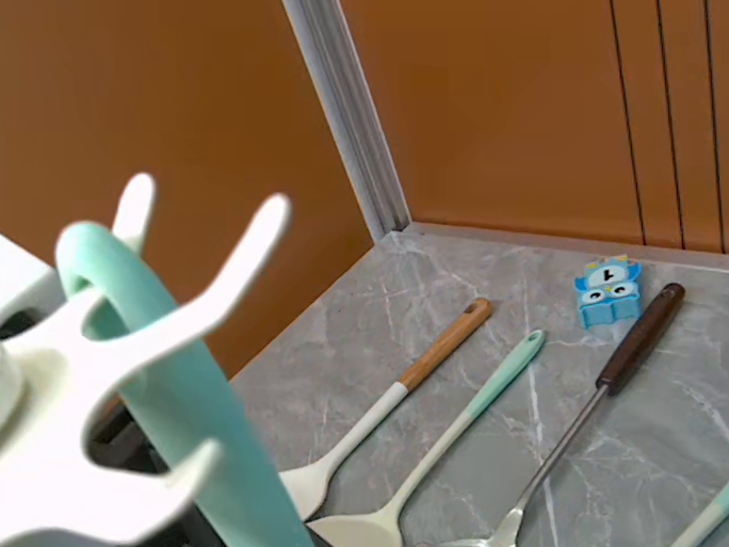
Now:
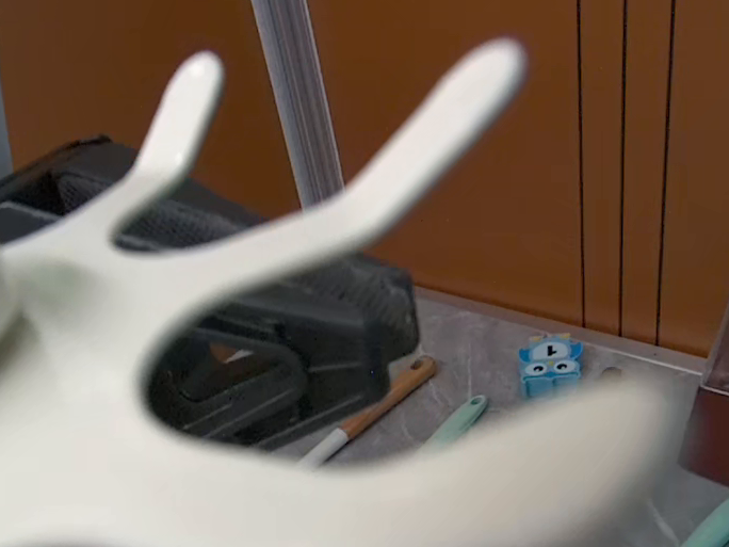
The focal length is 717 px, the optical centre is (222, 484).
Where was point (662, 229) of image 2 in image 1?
[714, 134]
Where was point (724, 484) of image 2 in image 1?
out of view
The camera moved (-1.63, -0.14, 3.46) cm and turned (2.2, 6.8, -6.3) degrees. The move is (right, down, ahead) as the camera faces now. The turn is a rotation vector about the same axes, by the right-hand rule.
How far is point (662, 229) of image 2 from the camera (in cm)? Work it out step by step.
Same point in image 1: (714, 134)
Lens distortion: small, but non-square pixels can throw off triangulation
Depth ≈ 60.6 cm
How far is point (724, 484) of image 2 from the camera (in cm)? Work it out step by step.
Same point in image 1: out of view, so can't triangulate
Depth ≈ 51.0 cm
